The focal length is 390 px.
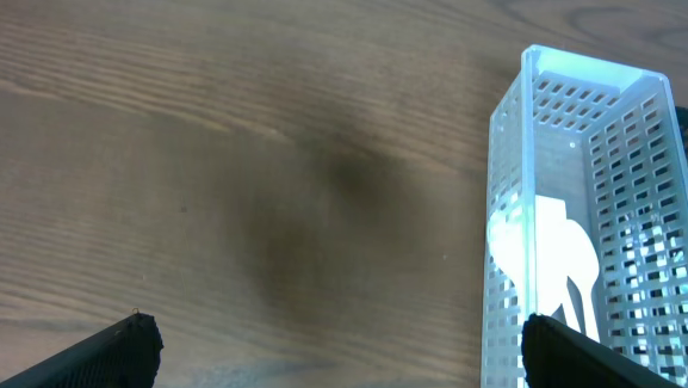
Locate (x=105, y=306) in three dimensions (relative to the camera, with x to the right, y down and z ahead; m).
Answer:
(-0.182, 0.085, 0.288)

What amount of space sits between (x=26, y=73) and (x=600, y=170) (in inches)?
21.72

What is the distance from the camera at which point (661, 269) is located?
0.292 meters

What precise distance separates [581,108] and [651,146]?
71 mm

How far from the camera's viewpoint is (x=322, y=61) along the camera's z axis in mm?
405

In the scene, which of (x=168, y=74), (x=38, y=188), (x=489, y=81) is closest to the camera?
(x=38, y=188)

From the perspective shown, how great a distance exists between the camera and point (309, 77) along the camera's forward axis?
0.395 m

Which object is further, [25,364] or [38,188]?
[38,188]

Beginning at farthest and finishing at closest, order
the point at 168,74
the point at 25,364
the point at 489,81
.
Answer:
the point at 489,81, the point at 168,74, the point at 25,364

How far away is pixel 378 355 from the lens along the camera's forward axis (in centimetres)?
30.1

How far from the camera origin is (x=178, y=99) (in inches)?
14.37

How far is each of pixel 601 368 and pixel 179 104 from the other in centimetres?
37.6

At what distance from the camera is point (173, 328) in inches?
11.36

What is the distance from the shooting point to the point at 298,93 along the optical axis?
386 mm

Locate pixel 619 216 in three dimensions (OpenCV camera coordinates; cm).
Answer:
(24.1, 2.0, 34.0)

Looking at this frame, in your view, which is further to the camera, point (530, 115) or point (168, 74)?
point (168, 74)

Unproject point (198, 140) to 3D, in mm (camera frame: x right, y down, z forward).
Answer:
(-133, -49, 352)

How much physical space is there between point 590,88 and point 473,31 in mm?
155

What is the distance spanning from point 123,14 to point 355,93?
0.837ft

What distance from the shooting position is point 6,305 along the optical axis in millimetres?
279

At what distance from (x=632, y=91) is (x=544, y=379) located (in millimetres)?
358

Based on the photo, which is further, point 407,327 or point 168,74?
point 168,74

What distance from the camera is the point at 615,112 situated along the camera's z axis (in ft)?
1.200
